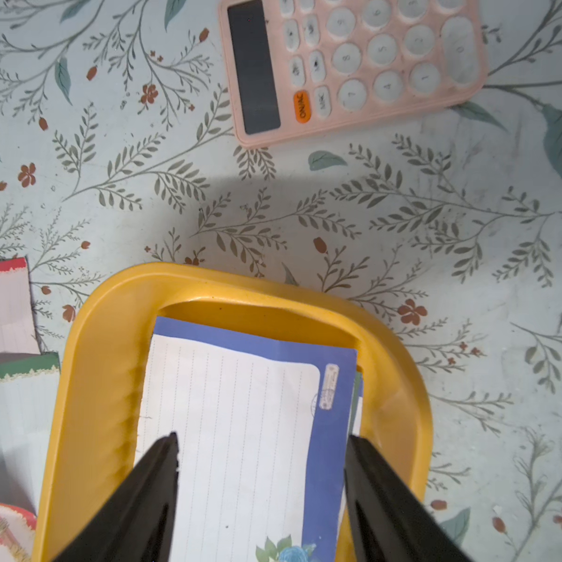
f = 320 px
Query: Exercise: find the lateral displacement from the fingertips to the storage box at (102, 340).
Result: left 0.086 metres
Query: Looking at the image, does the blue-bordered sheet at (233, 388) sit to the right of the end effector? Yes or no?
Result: no
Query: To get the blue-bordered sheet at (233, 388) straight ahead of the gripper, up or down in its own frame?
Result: down
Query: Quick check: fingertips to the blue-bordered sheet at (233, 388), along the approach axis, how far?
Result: 0.077 metres
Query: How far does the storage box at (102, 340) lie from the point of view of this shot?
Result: 0.164 metres
